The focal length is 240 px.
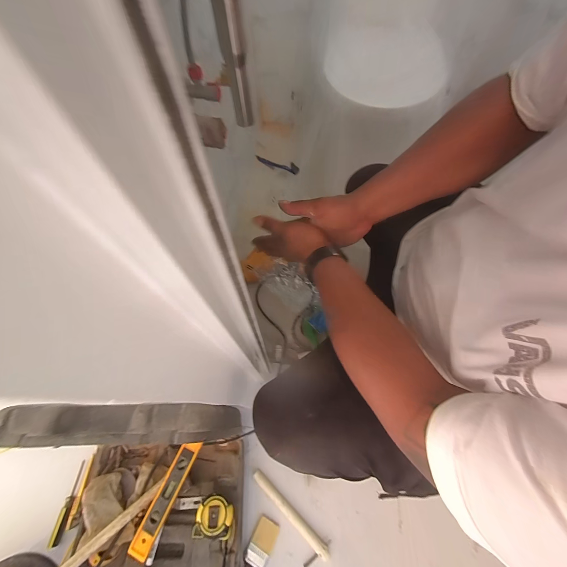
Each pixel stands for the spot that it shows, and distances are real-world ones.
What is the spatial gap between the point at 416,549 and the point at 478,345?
70.4 cm

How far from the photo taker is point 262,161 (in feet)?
3.723

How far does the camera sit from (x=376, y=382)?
0.742 feet

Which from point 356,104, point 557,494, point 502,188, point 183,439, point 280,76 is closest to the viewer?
point 557,494

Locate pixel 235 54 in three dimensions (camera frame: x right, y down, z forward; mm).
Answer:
(-63, -301, 316)

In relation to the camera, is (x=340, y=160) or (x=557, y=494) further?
(x=340, y=160)

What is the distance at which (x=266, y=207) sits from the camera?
983 millimetres

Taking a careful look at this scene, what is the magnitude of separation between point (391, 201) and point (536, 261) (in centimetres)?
18.1

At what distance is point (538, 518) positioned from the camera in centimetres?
12.2

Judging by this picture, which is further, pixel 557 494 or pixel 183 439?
pixel 183 439

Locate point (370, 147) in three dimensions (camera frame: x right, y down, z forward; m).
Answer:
(0.268, -0.416, 0.738)

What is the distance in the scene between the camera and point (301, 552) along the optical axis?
53.8 cm

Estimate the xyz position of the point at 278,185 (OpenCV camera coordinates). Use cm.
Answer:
(-2.2, -44.3, 108.1)

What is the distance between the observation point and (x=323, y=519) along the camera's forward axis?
55.0cm

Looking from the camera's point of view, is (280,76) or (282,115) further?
(282,115)

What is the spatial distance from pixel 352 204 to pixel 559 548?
1.070 ft

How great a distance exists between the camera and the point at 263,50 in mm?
980

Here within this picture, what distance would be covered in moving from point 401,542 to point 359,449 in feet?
1.661

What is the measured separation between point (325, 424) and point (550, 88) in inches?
17.16

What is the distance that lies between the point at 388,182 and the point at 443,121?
0.312 feet

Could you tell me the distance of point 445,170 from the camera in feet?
1.036

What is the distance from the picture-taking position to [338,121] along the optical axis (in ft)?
2.299

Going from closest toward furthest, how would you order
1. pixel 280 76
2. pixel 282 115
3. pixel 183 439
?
pixel 183 439
pixel 280 76
pixel 282 115
